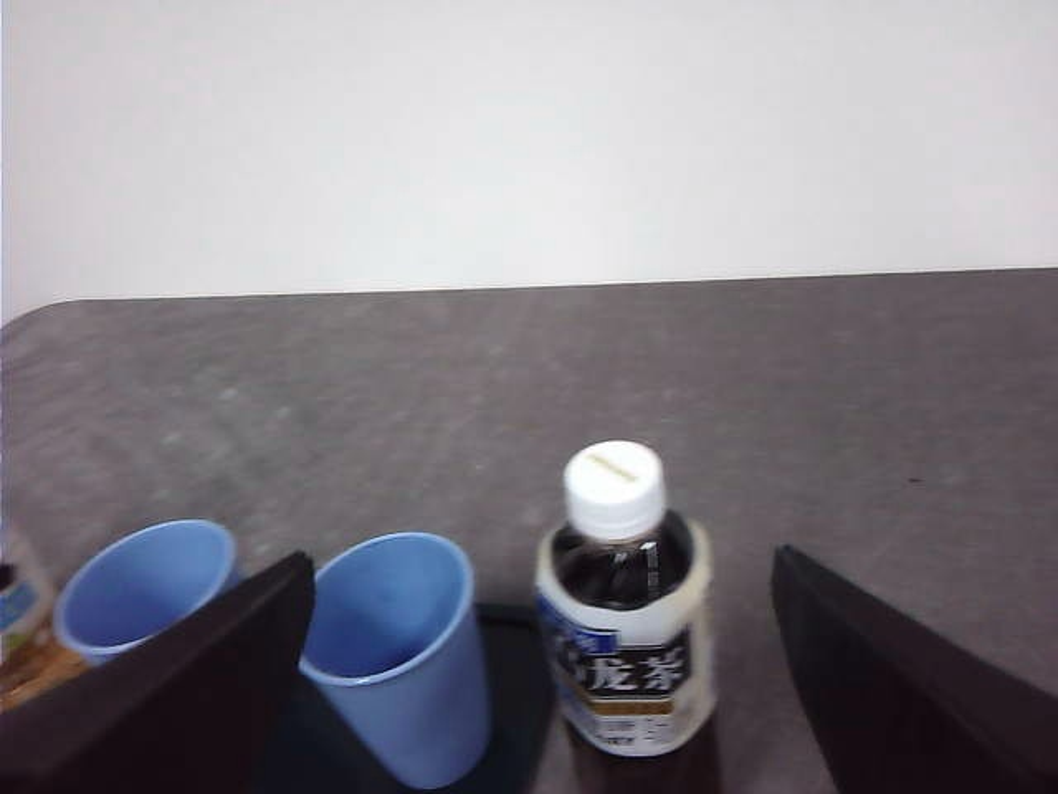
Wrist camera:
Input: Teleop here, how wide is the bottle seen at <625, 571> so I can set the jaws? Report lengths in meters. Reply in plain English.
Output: A grasp on the bottle seen at <625, 571> requires a jaw opening of about 0.06 m.
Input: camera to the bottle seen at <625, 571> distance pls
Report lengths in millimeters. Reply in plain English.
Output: Relative to the camera, the bottle seen at <625, 571> sits at a depth of 237 mm.
